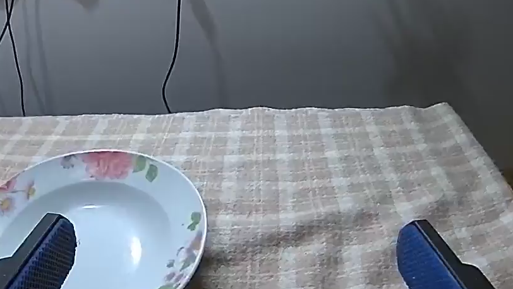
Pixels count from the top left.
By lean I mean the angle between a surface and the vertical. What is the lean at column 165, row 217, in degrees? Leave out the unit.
60

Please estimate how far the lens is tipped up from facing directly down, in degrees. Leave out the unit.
55

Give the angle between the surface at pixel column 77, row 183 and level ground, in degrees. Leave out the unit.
34

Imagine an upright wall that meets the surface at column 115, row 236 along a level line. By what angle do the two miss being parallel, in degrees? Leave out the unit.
87

